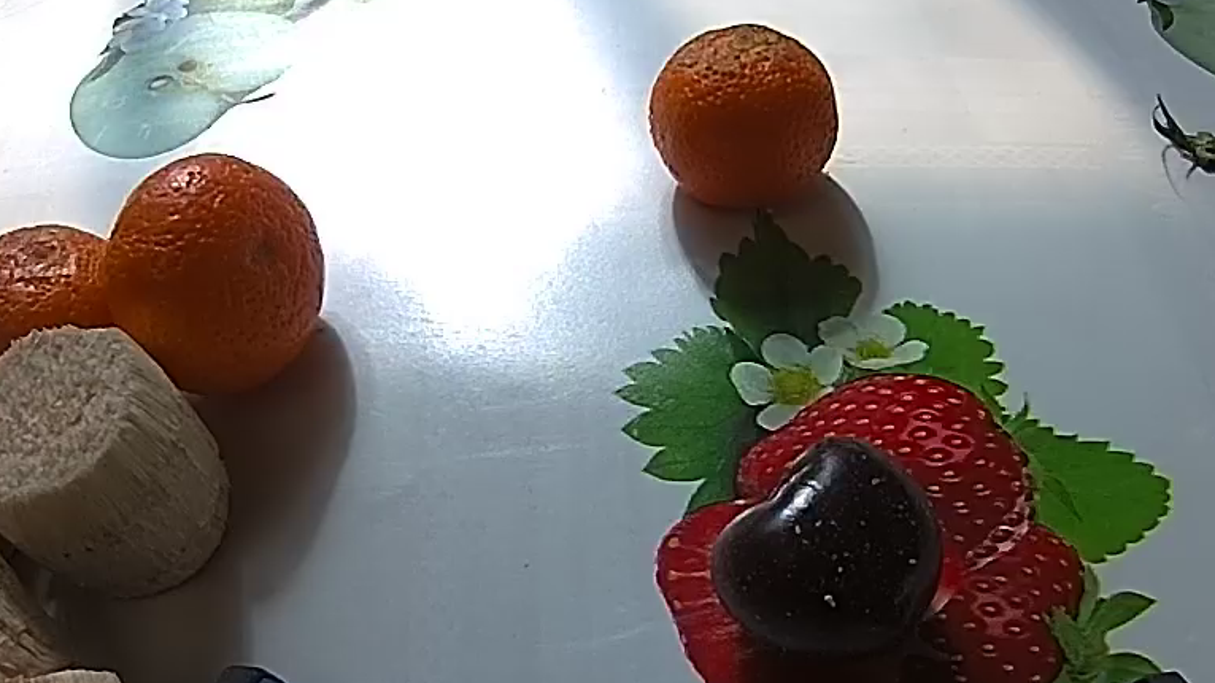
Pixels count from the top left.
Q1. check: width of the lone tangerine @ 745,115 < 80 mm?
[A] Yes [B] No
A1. A

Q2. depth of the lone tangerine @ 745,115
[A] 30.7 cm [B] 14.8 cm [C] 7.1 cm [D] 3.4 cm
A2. B

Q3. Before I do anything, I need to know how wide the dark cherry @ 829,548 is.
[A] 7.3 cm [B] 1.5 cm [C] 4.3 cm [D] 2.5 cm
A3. D

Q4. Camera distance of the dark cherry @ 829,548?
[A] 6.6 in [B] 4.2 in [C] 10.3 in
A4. B

